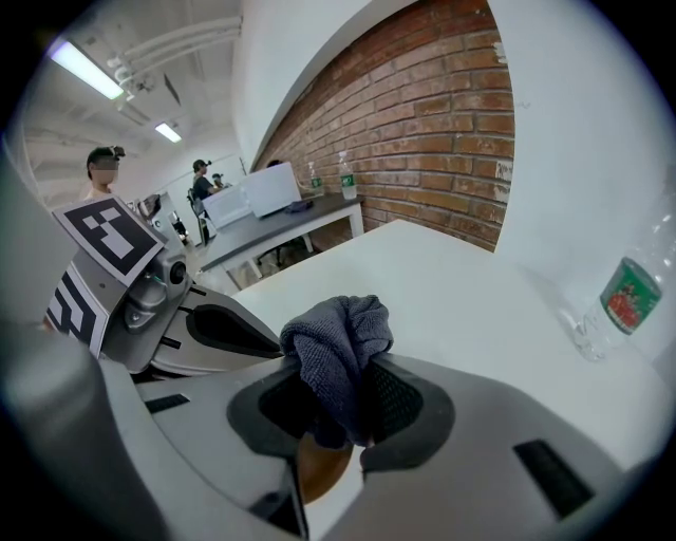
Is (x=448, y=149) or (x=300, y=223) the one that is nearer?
(x=448, y=149)

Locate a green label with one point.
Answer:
[623,301]

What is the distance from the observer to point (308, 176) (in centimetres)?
112.1

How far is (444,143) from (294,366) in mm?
581

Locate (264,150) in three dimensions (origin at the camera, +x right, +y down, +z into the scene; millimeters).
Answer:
(-1082, -1663, 1769)

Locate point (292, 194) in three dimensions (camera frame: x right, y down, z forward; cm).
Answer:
(-28.9, -43.2, 83.9)

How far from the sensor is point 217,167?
2690 millimetres

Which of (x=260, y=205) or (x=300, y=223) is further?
(x=260, y=205)

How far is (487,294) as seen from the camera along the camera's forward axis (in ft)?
0.575

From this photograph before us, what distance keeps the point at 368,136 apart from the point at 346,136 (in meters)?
0.148

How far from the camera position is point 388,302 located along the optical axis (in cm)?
20.9

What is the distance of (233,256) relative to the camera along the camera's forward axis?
0.571m

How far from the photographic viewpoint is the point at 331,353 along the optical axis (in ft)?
0.267

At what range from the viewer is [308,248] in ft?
5.887

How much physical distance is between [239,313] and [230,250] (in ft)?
1.863

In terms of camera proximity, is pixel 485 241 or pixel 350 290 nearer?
pixel 350 290

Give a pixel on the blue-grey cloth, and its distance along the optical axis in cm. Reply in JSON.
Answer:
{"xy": [333, 329], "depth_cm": 9.1}

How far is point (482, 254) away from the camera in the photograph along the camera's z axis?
0.240 meters

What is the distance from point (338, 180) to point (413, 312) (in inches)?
34.52
